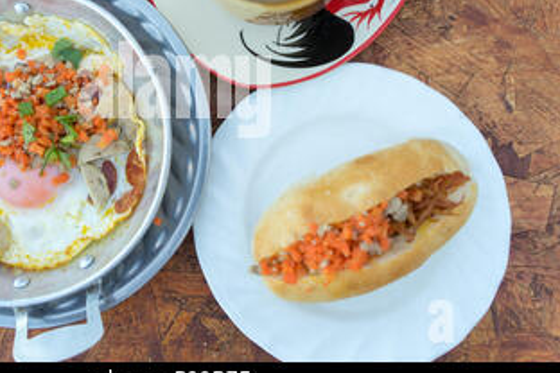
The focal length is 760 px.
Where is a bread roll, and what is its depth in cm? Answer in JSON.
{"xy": [358, 201], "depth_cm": 39.8}
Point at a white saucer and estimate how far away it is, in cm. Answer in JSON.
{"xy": [313, 149], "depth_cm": 41.6}
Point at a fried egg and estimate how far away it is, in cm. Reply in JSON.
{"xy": [0, 182], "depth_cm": 42.5}
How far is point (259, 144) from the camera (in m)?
0.410
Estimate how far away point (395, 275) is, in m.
0.399
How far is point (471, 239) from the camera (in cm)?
41.0
